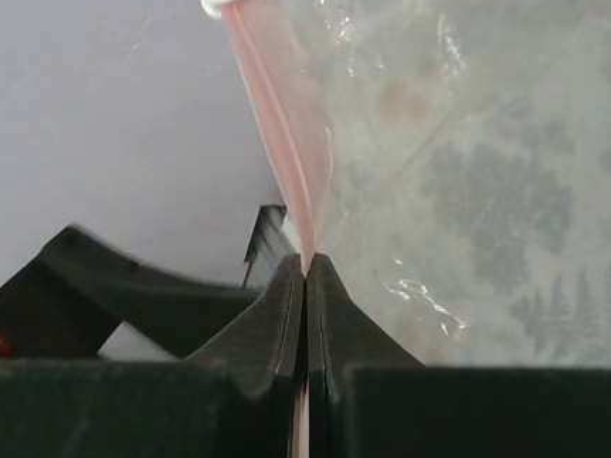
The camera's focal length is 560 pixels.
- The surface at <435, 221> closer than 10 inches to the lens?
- No.
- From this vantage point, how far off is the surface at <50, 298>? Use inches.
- 9.9 inches.
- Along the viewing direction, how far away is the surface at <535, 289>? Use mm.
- 385 millimetres.
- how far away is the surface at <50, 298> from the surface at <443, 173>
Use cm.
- 32.4 centimetres.
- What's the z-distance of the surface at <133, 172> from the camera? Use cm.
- 65.2 centimetres.
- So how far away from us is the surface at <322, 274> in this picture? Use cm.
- 12.7 centimetres.
